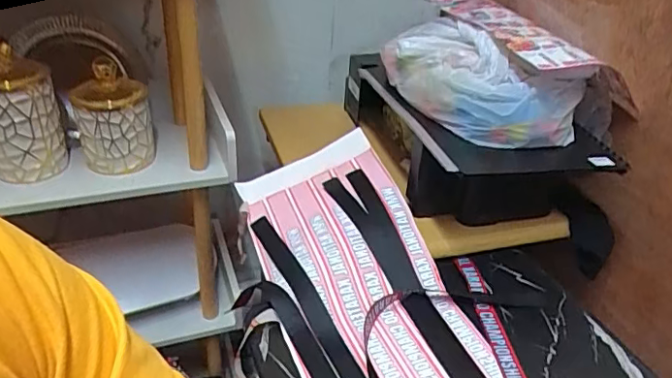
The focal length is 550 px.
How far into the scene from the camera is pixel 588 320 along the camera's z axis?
0.658m

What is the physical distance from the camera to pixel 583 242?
0.779 m

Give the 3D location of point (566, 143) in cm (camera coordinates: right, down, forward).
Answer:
(30.3, -5.9, 71.9)

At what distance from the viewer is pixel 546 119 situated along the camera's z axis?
688 millimetres

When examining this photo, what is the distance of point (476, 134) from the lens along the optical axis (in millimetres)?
699

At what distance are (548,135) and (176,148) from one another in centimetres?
64.3

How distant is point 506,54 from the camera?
72.9 centimetres

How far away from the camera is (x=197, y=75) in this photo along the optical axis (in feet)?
2.611

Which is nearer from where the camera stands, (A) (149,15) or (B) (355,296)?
(B) (355,296)

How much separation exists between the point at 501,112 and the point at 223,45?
745 mm

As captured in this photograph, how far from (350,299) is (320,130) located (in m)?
0.647

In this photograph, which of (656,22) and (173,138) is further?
(173,138)

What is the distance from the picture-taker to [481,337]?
2.042 ft

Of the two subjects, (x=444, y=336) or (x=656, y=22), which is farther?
(x=656, y=22)

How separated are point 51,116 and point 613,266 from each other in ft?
2.816

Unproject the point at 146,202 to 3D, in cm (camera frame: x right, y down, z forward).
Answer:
(-36.0, 2.5, 104.9)

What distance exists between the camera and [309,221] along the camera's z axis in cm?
75.8

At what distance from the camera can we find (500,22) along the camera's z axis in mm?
836

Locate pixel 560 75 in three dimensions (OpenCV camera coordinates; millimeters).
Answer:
(289, -146, 704)

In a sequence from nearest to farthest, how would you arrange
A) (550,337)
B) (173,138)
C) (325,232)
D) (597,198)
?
(550,337) < (325,232) < (597,198) < (173,138)

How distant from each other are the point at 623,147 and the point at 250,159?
0.800 meters

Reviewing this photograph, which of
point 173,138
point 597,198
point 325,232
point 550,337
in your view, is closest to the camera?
point 550,337

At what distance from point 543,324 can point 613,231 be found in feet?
0.799
